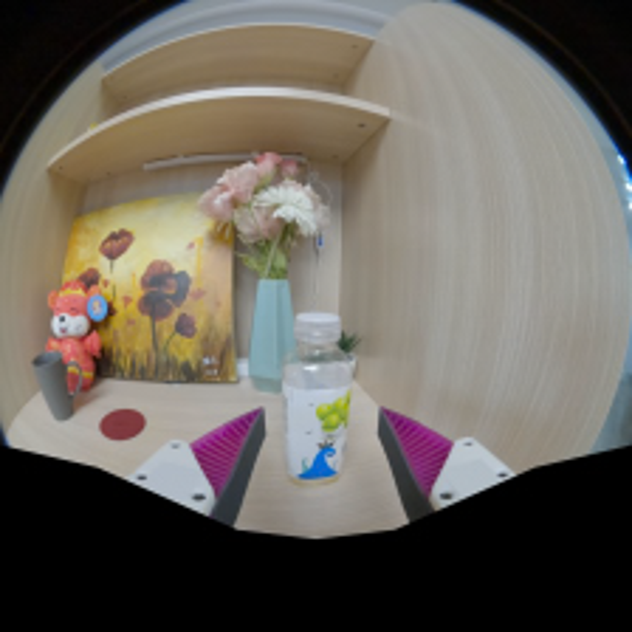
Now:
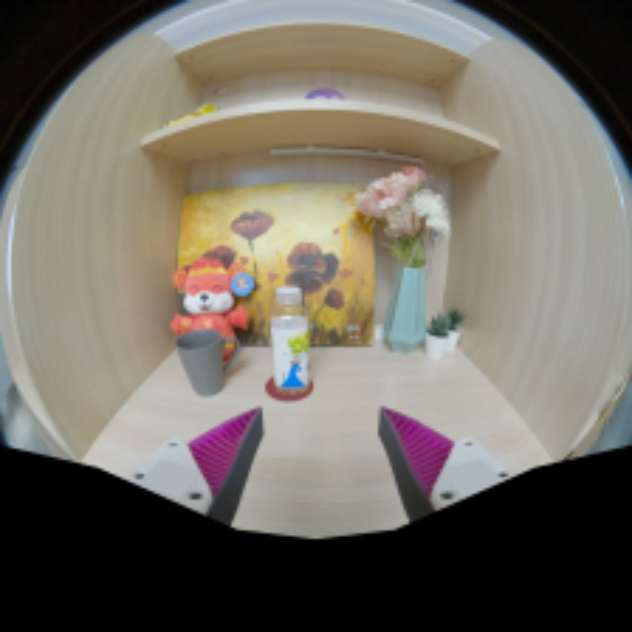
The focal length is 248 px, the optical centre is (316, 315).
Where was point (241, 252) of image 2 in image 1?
[104, 274]
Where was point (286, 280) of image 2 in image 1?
[138, 304]
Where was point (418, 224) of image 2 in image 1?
[274, 222]
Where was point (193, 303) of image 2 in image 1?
[55, 325]
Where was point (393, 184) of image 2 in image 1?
[235, 174]
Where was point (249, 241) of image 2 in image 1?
[111, 261]
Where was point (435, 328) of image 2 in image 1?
hidden
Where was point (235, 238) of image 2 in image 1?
[101, 259]
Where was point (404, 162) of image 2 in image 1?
[284, 163]
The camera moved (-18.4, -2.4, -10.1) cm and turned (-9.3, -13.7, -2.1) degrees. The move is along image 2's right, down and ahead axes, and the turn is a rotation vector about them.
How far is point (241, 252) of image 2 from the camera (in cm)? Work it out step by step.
Match in image 1: (104, 274)
Lens distortion: too large to triangulate
Depth ~ 56.4 cm
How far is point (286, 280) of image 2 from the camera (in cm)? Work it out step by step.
Match in image 1: (138, 304)
Lens distortion: too large to triangulate
Depth ~ 57.1 cm
